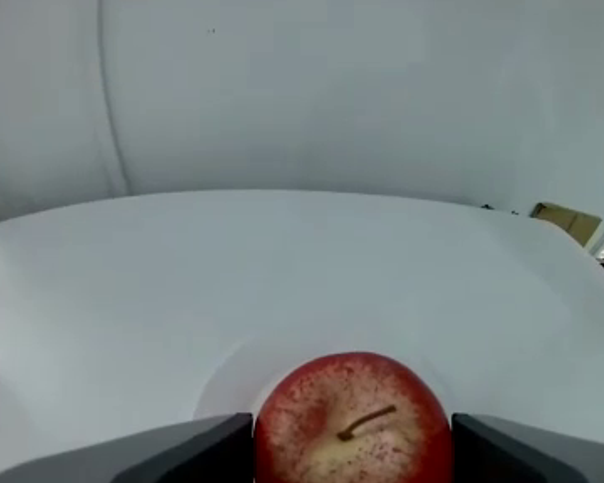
Is the red apple near (356,451) or is pixel (413,274) the farther one from the camera?
Pixel (413,274).

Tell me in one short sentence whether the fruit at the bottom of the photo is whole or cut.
The fruit looks whole, with its stem still on.

Work out how far pixel (445,192) is from the camera's viewpoint. (Unit: metres)
About 0.519 metres.

Compare the depth of pixel (477,200) and pixel (426,376); which is closer to the camera?
Pixel (426,376).

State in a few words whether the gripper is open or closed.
Open, with the apple between its fingers.

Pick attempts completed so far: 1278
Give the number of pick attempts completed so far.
1278 pick attempts

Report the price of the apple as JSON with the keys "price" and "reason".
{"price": null, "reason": "The photo can't show what the apple cost."}

Need depth of pixel (549,171) from the camera. (Unit: metres)
About 0.516 metres.

